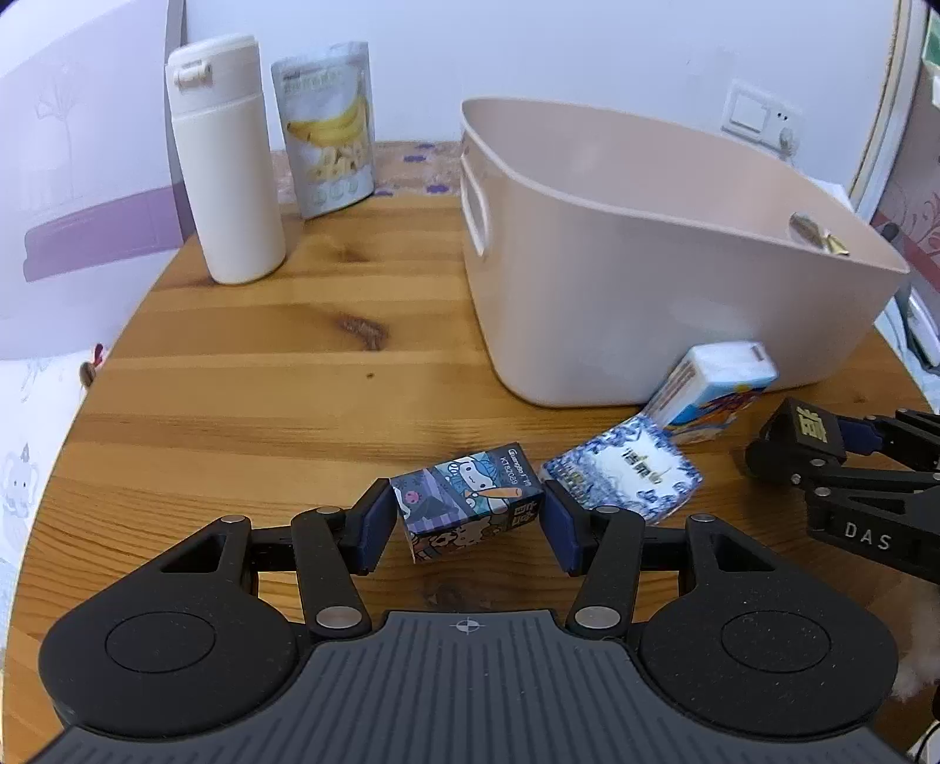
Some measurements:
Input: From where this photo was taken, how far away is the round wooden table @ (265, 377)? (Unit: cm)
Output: Approx. 23.0 centimeters.
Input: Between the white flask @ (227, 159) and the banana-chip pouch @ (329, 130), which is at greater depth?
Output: The banana-chip pouch.
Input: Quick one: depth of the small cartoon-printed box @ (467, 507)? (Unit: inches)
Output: Approx. 5.3 inches.
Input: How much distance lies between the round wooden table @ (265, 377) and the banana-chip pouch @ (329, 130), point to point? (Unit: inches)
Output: Approx. 9.3 inches.
